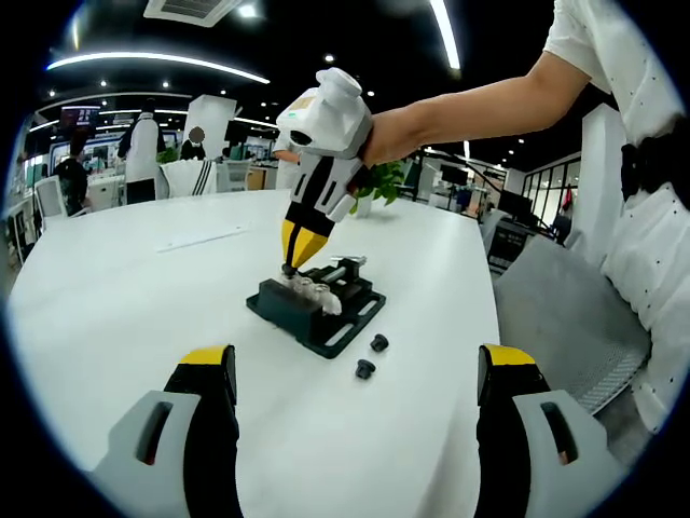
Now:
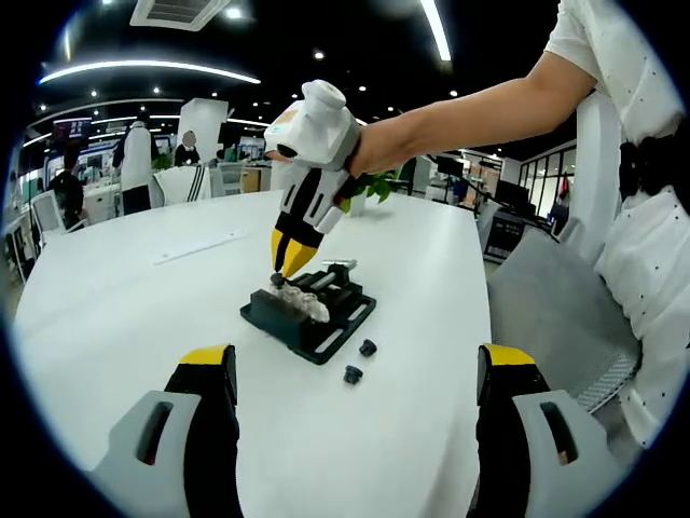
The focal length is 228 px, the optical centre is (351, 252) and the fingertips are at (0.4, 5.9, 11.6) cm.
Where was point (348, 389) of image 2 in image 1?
[358, 384]
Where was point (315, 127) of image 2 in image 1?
[332, 114]
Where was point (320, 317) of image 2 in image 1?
[332, 309]
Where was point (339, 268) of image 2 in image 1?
[349, 263]
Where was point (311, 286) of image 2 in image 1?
[321, 279]
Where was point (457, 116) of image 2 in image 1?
[462, 107]
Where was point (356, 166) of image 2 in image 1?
[369, 155]
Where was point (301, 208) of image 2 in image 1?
[312, 197]
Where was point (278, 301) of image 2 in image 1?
[289, 291]
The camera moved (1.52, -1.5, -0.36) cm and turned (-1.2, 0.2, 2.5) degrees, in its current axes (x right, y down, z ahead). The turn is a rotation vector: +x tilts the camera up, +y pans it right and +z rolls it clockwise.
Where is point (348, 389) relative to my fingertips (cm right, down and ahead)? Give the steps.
Same point in image 1: (358, 384)
Lens distortion: too large to triangulate
Estimated depth ≈ 19.9 cm
Right of the camera ≈ -0.3 cm
Down from the camera ≈ 13.7 cm
Offset = (right, down, depth) − fingertips = (-0.3, 13.7, 19.9) − (0.4, 5.9, 11.6) = (-0.7, 7.8, 8.3) cm
If I closed now, would that point be between the fingertips? no
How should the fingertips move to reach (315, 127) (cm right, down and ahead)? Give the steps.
Same point in image 1: (332, 114)
Lens distortion: too large to triangulate
Estimated depth ≈ 17.8 cm
Right of the camera ≈ -3.2 cm
Down from the camera ≈ -11.0 cm
Offset = (right, down, depth) − fingertips = (-3.2, -11.0, 17.8) − (0.4, 5.9, 11.6) = (-3.6, -16.9, 6.2) cm
If I closed now, would that point be between the fingertips? no
